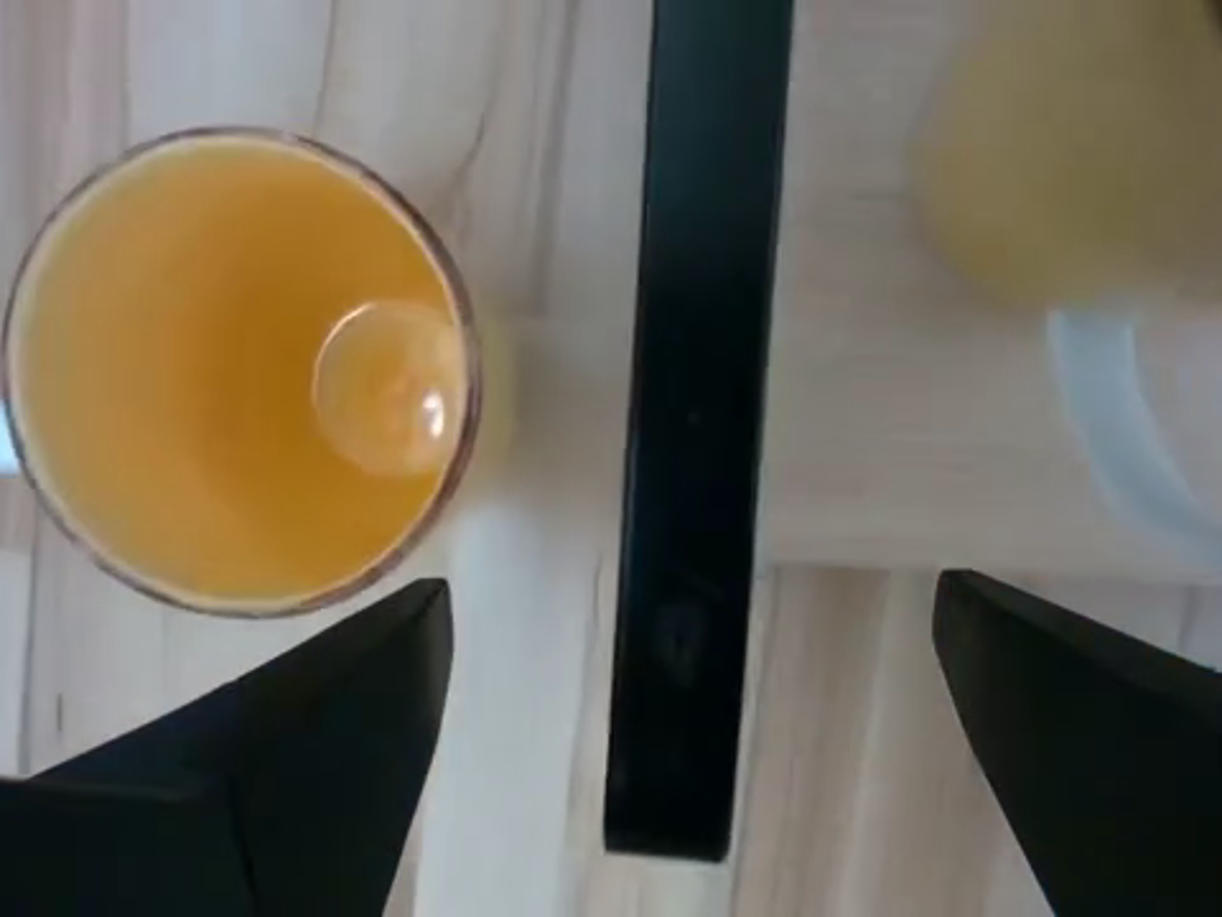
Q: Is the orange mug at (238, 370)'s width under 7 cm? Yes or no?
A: no
